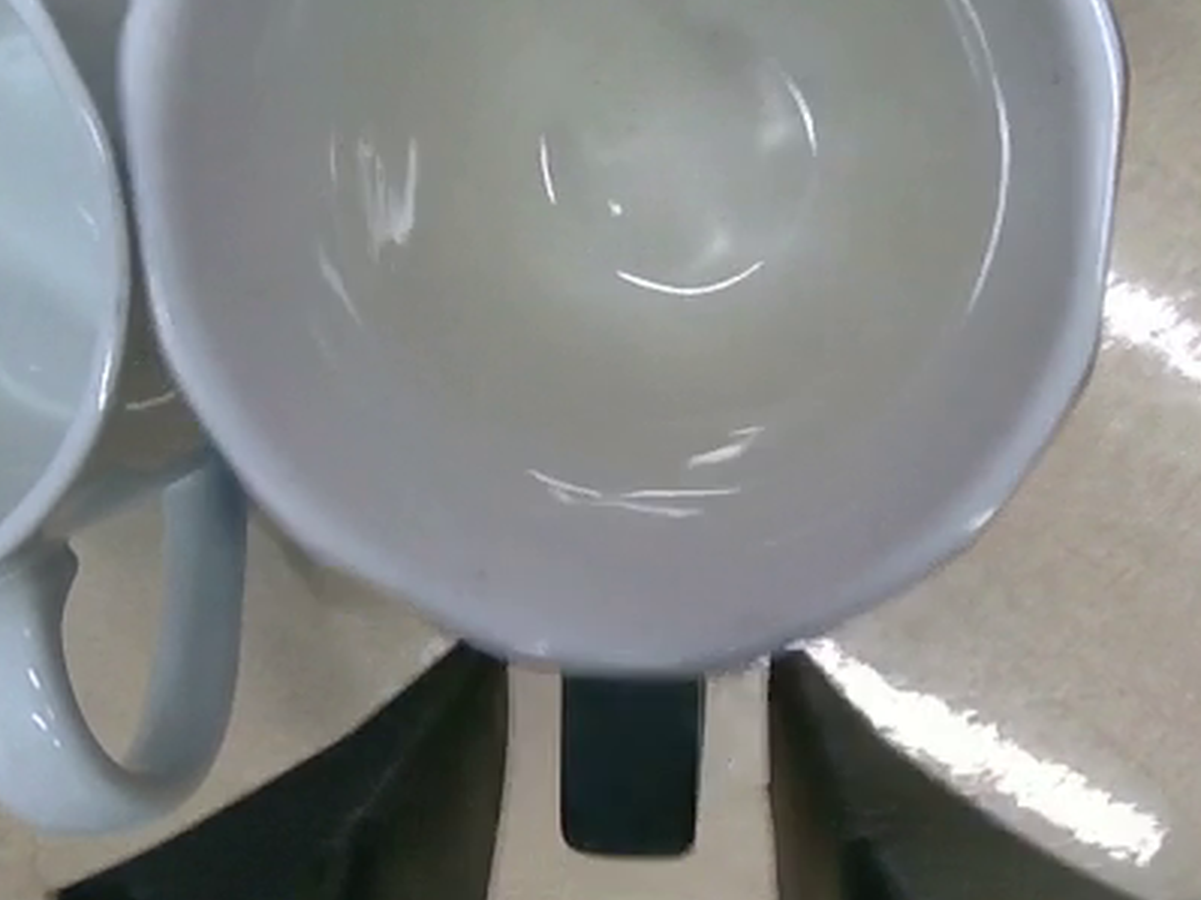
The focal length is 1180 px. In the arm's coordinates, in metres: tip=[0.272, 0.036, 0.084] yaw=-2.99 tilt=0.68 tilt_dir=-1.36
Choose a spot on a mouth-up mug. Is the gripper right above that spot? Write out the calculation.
Mouth-up mug: at (615, 401)
Where the gripper would land: (634, 673)
Offset right in the image ≈ 0.002 m
Offset up in the image ≈ 0.037 m
Image right, in the arm's axes = (cos(yaw), sin(yaw)) = (cos(-2.99), sin(-2.99)) = (-0.989, -0.151)
Image up, in the arm's axes = (-sin(yaw), cos(yaw)) = (0.151, -0.989)
Move = offset right * image right + offset up * image up = 0.002 * (-0.989, -0.151) + 0.037 * (0.151, -0.989) = (0.004, -0.037) m
New position = tip + move = (0.272, 0.036) + (0.004, -0.037) = (0.276, -0.001) m
Distance to move = sqrt(0.004^2 + (-0.037)^2) = 0.037 m
Lined up (within 0.02 m)? 0.037 >= 0.02, so no
